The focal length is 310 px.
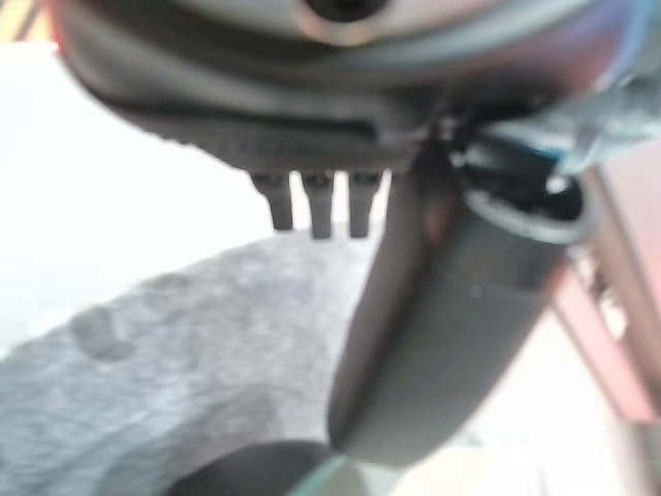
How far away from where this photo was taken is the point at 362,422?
0.258 feet

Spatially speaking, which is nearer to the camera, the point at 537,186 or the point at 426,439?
the point at 537,186

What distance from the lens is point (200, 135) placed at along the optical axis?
60mm

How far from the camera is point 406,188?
0.207 ft

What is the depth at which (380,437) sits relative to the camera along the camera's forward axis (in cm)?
8.0

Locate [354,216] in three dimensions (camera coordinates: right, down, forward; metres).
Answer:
(0.006, -0.024, 0.169)

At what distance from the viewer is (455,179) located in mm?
49

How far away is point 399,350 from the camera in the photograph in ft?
0.20

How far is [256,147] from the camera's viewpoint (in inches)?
2.55

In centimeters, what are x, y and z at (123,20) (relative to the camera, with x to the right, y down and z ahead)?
(-2.9, -3.2, 4.1)

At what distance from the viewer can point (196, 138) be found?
6.1 centimetres

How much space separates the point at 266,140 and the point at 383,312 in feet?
0.14

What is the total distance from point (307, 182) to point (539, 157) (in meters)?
0.09

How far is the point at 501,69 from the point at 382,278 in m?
0.04

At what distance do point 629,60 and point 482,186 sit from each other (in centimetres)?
6.0

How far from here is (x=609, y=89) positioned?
47 millimetres

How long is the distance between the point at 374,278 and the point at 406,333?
0.02 meters

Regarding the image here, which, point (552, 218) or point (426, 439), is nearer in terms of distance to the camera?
point (552, 218)

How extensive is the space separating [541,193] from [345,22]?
4.1 centimetres

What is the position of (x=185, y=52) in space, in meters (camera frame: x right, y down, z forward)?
(-0.022, -0.029, 0.042)
